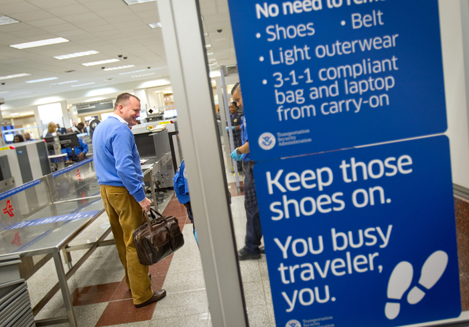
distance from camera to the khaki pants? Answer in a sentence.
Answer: Its depth is about 404 cm.
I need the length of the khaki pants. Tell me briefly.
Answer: Roughly 99 cm.
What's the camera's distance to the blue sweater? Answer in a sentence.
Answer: The depth is 369 cm.
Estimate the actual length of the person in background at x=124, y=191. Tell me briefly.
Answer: Roughly 174 cm.
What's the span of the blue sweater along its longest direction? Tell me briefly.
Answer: Probably 69 cm.
